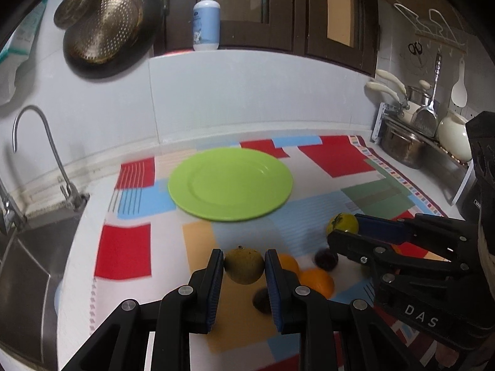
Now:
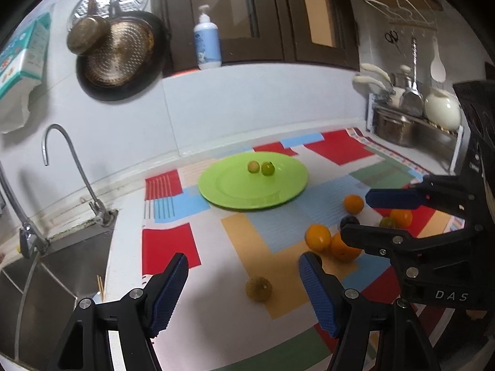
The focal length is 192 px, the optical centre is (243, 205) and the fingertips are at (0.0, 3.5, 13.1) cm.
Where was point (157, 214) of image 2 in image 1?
[122, 207]
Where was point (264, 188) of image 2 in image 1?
[238, 194]
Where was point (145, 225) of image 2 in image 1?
[107, 220]
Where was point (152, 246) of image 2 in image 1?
[107, 244]
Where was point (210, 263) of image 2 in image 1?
[160, 277]
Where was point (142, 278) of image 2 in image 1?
[92, 281]
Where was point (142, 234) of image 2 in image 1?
[102, 229]
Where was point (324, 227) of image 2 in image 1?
[296, 255]
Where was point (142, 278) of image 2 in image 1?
[92, 280]
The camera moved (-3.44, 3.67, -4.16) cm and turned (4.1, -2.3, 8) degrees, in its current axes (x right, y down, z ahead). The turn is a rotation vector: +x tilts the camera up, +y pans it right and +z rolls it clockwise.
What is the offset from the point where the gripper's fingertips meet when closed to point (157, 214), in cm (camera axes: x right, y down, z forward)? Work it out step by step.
Match in image 1: (122, 207)
Lens distortion: too large to triangulate
Depth by eye ≈ 33.1 cm
Right of the camera ≈ -15.9 cm
Down from the camera ≈ 1.5 cm
From the fingertips = (right, down, depth) - fingertips = (-15.9, 1.5, 33.1) - (0.0, 3.5, 13.1) = (-15.9, -2.0, 20.0) cm
Would closing now pinch that exact spot? no
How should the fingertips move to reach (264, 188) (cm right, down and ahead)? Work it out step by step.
Match in image 1: (238, 194)
Lens distortion: small
Corrected for the turn = (238, 194) rotated by (-4.1, 2.3, -8) degrees = (245, 208)
Shift in y = 208 - 188 = 20 px
Pixels from centre = 208 - 205 = 3 px
Depth = (focal length · move down - pixels from centre · move ahead) / shift = (192 · 3.67 - 3 · (-4.16)) / 20 = (704.64 - (-12.48)) / 20 = 717.12 / 20 = 35.9 cm
Right of the camera ≈ 3.9 cm
Down from the camera ≈ -3.4 cm
From the fingertips = (right, down, depth) - fingertips = (3.9, -3.4, 35.9) - (0.0, 3.5, 13.1) = (3.9, -6.9, 22.8) cm
Would closing now pinch that exact spot? no
